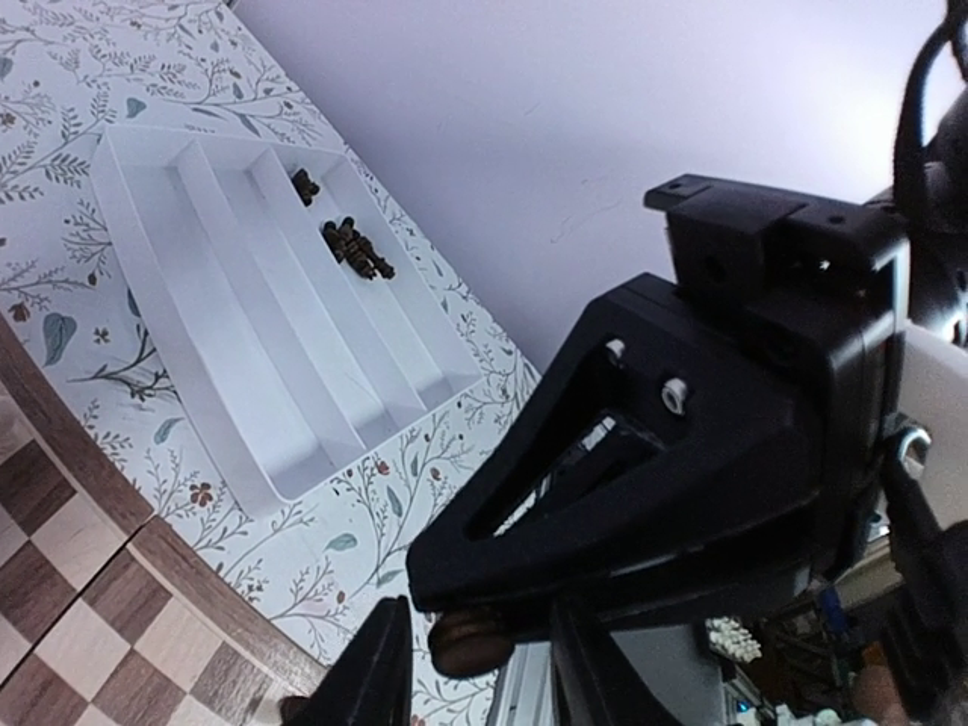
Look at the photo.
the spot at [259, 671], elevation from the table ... 25 mm.
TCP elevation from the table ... 182 mm.
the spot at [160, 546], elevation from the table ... 26 mm.
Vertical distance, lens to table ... 249 mm.
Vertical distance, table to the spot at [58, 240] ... 0 mm.
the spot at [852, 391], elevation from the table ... 261 mm.
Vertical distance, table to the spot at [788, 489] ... 243 mm.
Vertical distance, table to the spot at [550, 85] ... 225 mm.
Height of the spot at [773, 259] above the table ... 260 mm.
